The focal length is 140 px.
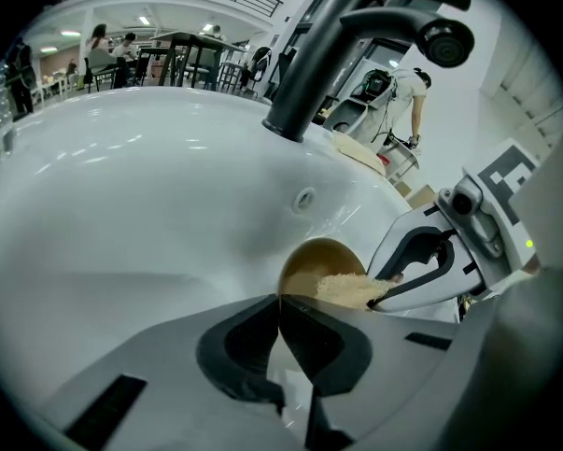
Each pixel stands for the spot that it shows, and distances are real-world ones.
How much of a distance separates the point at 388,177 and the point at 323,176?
71.07 inches

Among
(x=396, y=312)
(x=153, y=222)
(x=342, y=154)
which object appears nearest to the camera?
(x=153, y=222)

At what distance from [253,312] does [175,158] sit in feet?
0.330

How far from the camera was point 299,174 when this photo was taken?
0.119 m

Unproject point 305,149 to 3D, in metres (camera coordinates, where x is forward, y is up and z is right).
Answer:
(0.127, 0.074, 0.024)

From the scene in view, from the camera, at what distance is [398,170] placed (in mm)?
1347

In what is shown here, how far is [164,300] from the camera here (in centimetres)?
7.9

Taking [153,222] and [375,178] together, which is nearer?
[153,222]

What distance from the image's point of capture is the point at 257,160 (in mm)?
97

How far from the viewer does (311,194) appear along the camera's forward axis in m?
0.134

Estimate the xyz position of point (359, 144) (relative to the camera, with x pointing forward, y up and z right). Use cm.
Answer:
(23.4, 16.0, 15.4)

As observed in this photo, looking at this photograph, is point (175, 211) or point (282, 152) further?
point (282, 152)

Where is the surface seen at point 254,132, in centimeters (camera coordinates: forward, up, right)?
(10.3, 7.8, -2.2)

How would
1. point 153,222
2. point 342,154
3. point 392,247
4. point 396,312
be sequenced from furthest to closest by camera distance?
point 342,154, point 392,247, point 396,312, point 153,222

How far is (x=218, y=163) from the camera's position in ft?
0.263

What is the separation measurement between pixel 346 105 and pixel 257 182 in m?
1.523

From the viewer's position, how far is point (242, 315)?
0.069m

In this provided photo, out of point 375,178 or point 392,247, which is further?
point 375,178

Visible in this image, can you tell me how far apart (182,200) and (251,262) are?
8.1 cm

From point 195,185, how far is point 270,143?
68 mm

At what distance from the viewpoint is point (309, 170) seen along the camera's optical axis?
12.5 cm

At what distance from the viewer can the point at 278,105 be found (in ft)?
0.328

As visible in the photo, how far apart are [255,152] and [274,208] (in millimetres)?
47
